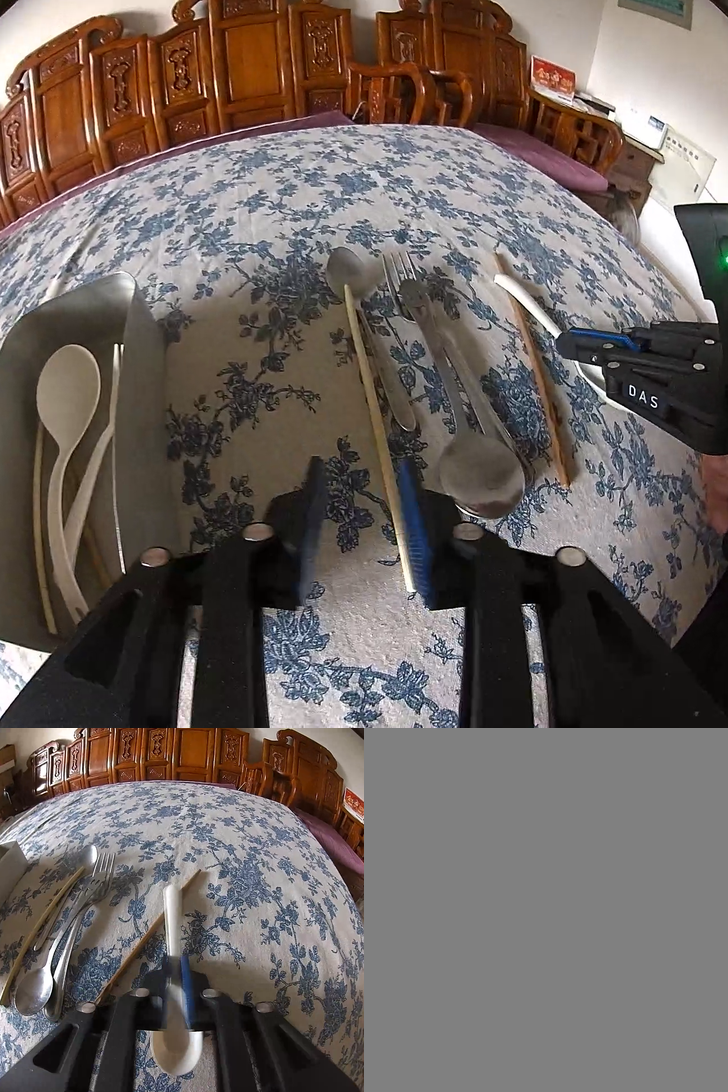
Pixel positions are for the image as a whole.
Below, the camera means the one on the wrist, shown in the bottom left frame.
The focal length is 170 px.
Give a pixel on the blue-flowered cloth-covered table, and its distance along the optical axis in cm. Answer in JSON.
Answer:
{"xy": [232, 840], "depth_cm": 23.6}

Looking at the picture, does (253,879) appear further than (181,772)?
No

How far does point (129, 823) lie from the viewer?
0.262m

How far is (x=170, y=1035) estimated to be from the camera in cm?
9.6

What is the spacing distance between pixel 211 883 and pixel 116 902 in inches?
3.88

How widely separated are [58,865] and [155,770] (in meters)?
1.118

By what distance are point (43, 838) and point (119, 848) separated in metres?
0.221

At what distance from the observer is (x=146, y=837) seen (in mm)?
232

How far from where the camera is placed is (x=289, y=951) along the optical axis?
137mm

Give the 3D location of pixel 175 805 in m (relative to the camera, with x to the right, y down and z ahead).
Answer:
(-0.012, -0.220, 0.315)

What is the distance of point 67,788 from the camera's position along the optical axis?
0.948 meters

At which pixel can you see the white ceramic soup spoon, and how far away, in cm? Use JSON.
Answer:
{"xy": [173, 924], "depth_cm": 14.0}

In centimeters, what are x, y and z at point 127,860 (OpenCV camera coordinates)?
(-6.5, -6.1, 19.8)

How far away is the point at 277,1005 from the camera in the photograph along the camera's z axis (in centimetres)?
10.8

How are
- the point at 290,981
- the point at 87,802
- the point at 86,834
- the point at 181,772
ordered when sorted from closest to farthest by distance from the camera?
the point at 290,981
the point at 86,834
the point at 87,802
the point at 181,772

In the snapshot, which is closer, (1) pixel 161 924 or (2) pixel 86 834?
(1) pixel 161 924

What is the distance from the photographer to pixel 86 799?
0.387 meters

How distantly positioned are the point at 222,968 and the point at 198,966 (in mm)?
19

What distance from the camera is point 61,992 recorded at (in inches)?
4.06
